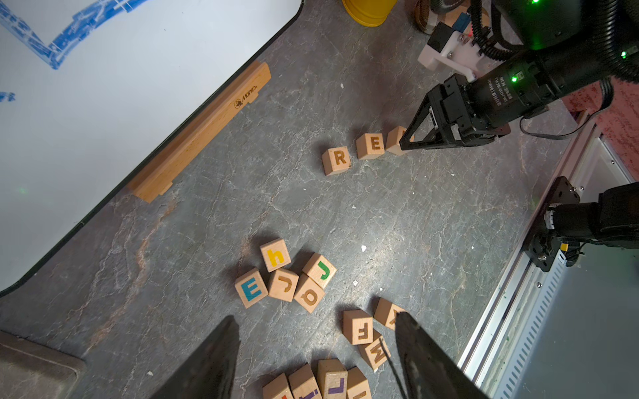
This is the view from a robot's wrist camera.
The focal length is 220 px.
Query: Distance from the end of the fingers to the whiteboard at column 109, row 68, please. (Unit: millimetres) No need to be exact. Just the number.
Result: 217
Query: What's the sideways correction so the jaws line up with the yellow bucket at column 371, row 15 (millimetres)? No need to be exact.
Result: right: 90
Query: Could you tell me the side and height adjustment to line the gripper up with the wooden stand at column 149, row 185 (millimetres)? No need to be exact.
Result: left: 160 and up: 1
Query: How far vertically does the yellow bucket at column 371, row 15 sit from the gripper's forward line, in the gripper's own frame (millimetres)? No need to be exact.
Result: up: 172
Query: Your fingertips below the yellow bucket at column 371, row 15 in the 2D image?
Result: yes
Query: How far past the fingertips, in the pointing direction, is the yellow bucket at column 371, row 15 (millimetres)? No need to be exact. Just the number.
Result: 391
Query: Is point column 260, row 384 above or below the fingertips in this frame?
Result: below
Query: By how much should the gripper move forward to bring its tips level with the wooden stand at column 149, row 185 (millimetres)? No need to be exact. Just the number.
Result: 135
